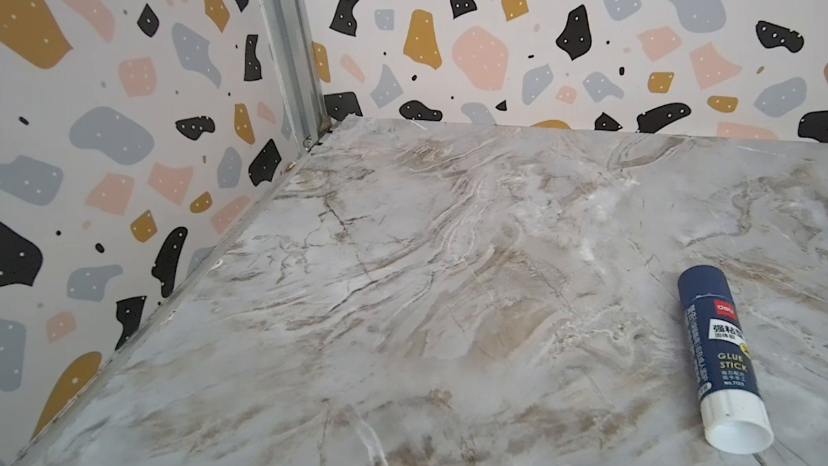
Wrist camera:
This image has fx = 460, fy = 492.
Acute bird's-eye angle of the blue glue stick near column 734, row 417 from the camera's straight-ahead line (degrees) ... 17°
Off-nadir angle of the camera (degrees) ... 54°
